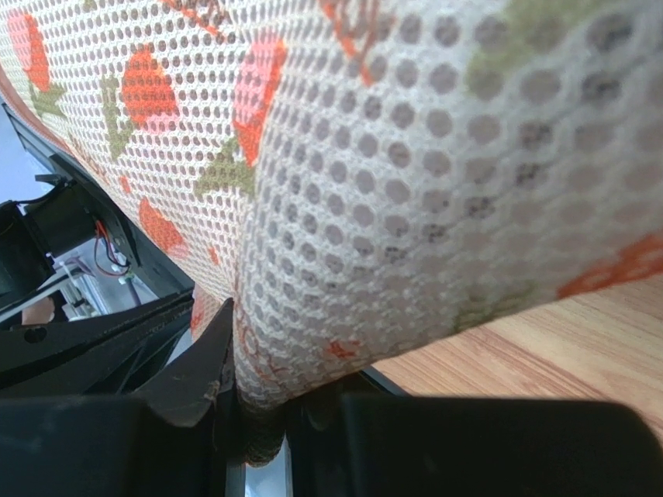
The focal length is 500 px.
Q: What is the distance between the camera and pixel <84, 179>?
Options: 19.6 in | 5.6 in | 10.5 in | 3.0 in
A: 19.6 in
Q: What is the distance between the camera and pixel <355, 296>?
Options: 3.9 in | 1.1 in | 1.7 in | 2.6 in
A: 2.6 in
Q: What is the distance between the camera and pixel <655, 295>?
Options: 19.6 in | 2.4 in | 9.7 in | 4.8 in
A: 4.8 in
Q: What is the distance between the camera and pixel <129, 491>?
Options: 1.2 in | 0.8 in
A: 1.2 in
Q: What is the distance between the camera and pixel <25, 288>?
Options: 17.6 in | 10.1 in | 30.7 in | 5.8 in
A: 17.6 in
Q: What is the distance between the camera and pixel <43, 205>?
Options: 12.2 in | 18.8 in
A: 18.8 in
